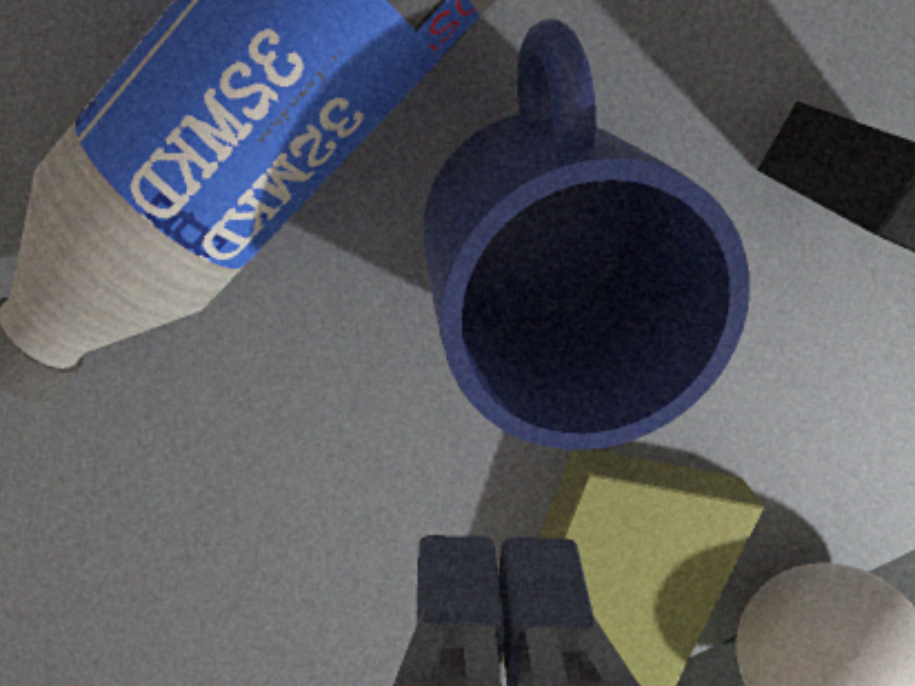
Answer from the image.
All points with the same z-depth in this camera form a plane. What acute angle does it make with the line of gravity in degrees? 65
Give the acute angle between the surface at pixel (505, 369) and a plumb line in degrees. 1
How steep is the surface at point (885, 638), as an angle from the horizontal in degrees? 52
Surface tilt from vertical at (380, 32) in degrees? 68
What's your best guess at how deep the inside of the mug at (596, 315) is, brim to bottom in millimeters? 76
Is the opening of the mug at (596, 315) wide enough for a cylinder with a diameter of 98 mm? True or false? False
